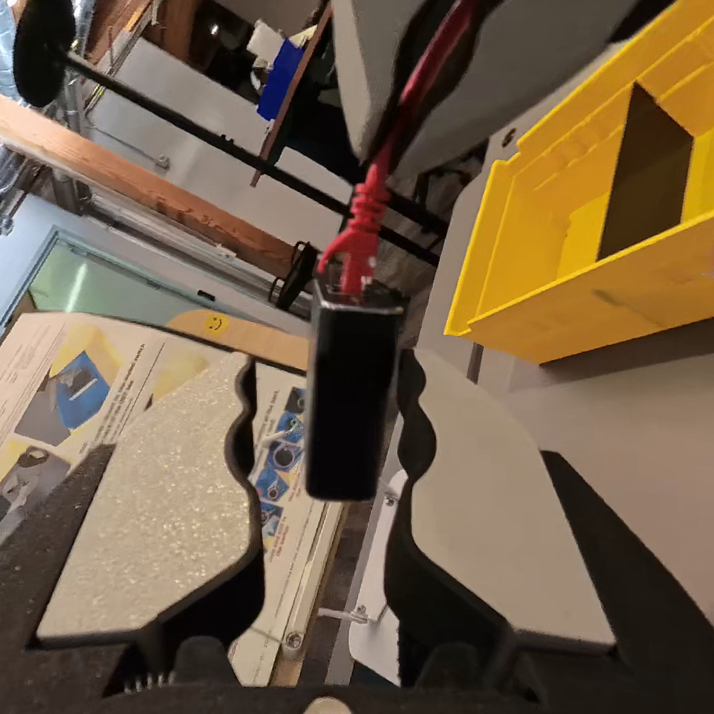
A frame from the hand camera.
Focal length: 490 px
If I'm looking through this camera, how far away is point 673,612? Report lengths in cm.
6.5 cm.

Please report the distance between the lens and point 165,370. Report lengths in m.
0.470 m.

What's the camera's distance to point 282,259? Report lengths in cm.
318.8 cm.

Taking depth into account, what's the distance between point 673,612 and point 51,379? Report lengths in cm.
53.7 cm.

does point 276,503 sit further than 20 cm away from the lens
Yes.

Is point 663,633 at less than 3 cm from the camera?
No.

